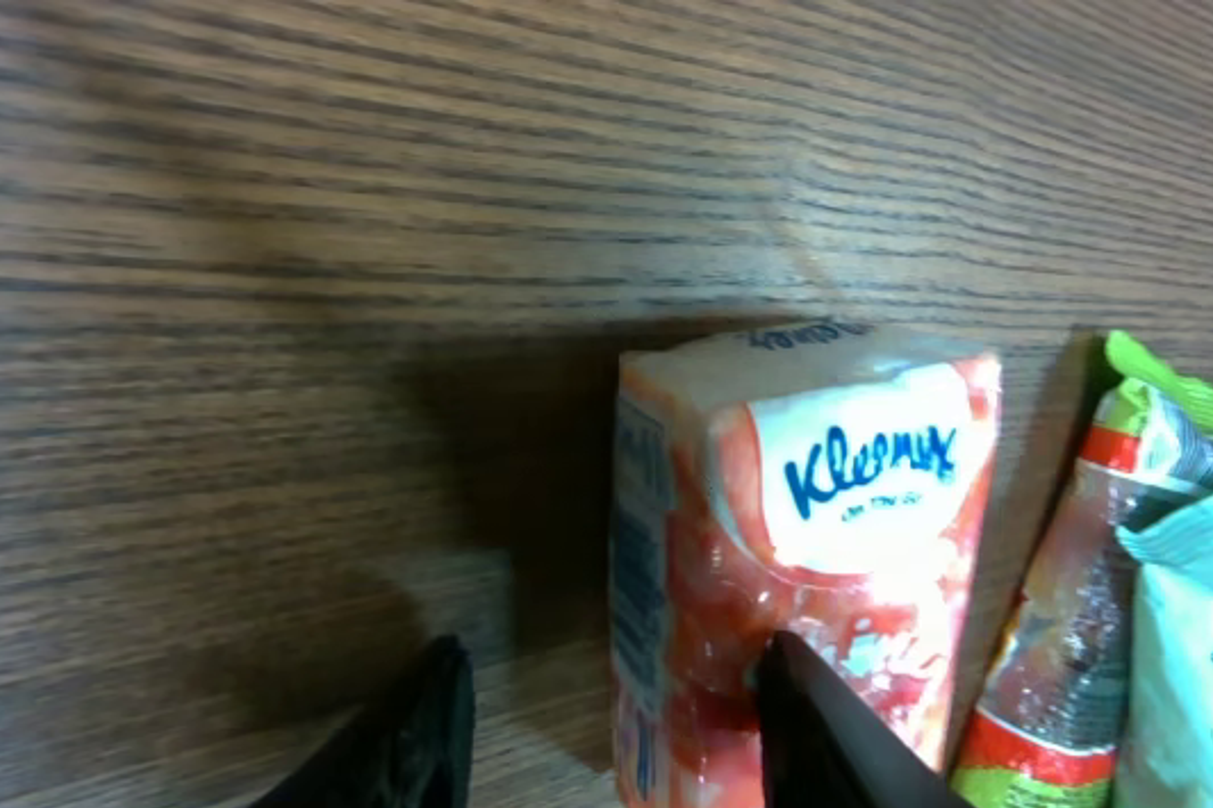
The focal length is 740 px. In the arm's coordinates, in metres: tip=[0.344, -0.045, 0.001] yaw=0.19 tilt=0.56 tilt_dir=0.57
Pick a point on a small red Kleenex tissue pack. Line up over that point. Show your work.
Small red Kleenex tissue pack: pixel (824, 524)
Spot straight below the gripper: (555, 613)
Offset right in the image ~ 0.019 m
Offset up in the image ~ 0.022 m
Image right, in the arm's axes = (cos(yaw), sin(yaw)) = (cos(0.19), sin(0.19)) = (0.982, 0.189)
Image up, in the arm's axes = (-sin(yaw), cos(yaw)) = (-0.189, 0.982)
Move = offset right * image right + offset up * image up = 0.019 * (0.982, 0.189) + 0.022 * (-0.189, 0.982) = (0.014, 0.025) m
Target = tip + move = (0.344, -0.045) + (0.014, 0.025) = (0.358, -0.020) m
Length of the move = sqrt(0.014**2 + 0.025**2) = 0.029 m
Already lined up (within 0.02 m)? 0.029 >= 0.02, so no
